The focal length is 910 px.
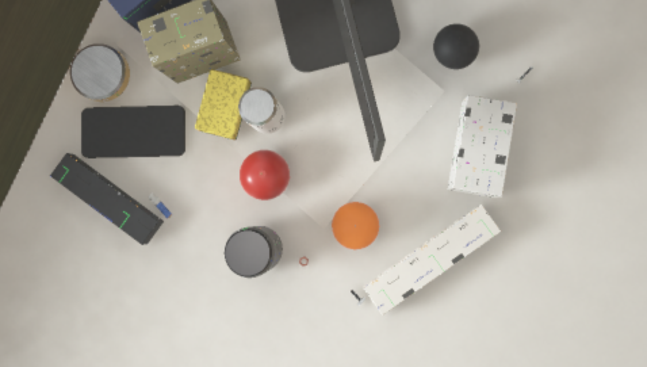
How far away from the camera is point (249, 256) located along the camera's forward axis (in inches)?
47.63

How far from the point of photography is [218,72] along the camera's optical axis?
4.362 feet

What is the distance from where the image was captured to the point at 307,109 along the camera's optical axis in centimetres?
135.9

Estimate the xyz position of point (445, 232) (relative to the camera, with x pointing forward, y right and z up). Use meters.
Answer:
(1.308, 0.175, -0.069)

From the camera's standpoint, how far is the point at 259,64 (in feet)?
4.476

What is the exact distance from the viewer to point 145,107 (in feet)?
4.473

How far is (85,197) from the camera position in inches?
52.46

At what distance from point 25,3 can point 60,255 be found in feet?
1.516

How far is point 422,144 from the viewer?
1.351 m

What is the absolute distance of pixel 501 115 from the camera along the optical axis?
1.266 m

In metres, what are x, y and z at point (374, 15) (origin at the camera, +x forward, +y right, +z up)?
(1.349, 0.076, 0.251)

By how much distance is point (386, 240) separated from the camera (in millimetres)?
1349

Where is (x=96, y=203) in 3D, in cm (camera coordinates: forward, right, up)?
(133.2, -33.4, -3.0)
